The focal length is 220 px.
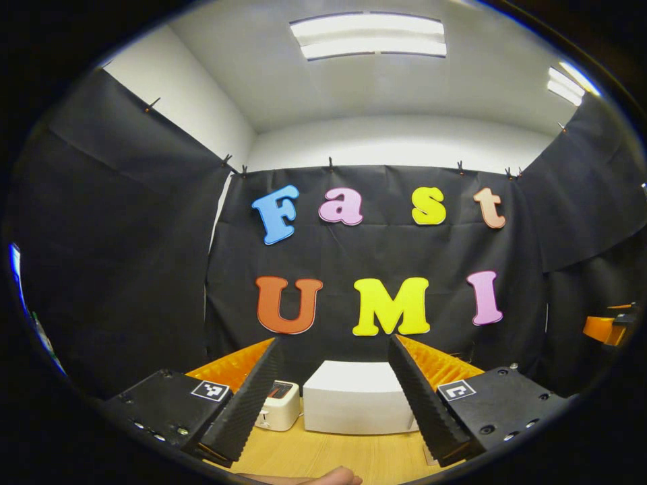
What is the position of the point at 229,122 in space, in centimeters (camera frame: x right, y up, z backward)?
(-97.7, 137.4, -171.2)

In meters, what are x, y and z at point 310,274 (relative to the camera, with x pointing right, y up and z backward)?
(-0.059, -0.159, -0.933)

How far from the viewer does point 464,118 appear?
5.133 ft

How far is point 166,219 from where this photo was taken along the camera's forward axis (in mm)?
739

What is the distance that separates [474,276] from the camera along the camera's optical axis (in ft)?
2.57

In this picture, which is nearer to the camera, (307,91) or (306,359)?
(306,359)

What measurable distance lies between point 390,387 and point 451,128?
219.6 cm

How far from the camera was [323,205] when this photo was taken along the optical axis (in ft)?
3.45

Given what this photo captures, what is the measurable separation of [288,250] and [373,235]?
0.40m

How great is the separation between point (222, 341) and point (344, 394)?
2.122 ft

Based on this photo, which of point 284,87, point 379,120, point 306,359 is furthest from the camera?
point 379,120

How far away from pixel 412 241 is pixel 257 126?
7.512 feet

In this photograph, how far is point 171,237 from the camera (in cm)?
75.4

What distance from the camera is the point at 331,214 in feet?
3.38

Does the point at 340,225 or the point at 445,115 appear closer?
the point at 340,225

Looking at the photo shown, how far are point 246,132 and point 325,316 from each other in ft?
7.36

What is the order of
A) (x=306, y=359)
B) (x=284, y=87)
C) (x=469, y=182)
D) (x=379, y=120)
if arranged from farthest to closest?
1. (x=379, y=120)
2. (x=284, y=87)
3. (x=469, y=182)
4. (x=306, y=359)

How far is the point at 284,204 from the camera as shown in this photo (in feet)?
3.51

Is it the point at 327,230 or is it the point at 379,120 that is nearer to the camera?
the point at 327,230

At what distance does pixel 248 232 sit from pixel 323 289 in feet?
1.61

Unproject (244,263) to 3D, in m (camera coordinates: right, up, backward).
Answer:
(-0.369, -0.108, -0.958)

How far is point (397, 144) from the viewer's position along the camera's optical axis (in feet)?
5.43

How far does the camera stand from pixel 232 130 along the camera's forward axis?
1.77 m
